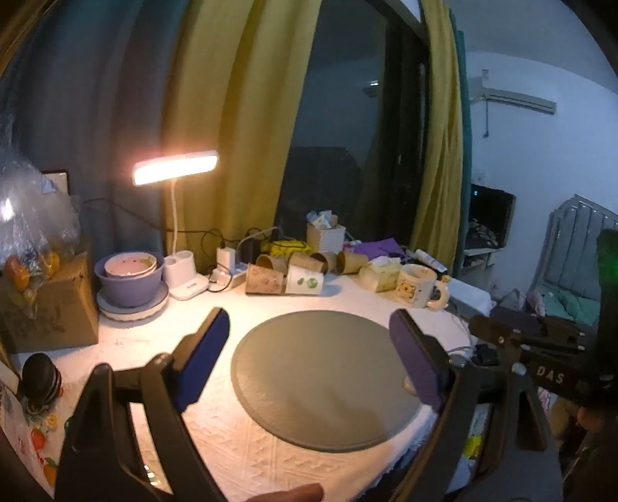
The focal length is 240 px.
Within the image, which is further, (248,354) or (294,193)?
(294,193)

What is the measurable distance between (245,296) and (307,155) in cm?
60.9

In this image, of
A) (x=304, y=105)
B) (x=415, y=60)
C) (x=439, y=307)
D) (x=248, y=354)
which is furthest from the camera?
(x=415, y=60)

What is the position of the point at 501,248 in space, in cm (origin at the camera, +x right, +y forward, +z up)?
(155.3, 143.3, 0.2)

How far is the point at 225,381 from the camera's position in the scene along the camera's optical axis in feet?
0.934

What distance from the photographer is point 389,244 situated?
0.849 m

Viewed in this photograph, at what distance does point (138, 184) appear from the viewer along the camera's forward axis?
0.939 ft

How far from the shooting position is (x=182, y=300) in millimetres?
462

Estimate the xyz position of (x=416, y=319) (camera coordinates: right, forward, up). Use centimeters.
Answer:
(25.0, 48.7, -16.1)

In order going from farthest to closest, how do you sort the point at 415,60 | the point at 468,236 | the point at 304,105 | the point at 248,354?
the point at 468,236
the point at 415,60
the point at 304,105
the point at 248,354

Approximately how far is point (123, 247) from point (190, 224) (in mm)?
182

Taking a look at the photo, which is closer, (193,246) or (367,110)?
(193,246)

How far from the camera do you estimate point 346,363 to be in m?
0.349

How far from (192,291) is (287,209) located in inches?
19.60

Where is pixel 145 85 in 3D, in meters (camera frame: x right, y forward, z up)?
(-0.319, 0.294, 0.322)

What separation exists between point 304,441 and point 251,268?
1.253 feet

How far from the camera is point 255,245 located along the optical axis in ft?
2.052

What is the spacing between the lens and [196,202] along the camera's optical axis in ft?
1.672

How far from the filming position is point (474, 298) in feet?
1.861

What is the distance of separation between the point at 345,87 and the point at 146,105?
90.9cm

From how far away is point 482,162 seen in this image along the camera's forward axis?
5.332 ft

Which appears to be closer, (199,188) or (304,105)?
(199,188)

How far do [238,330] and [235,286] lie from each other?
0.565 ft
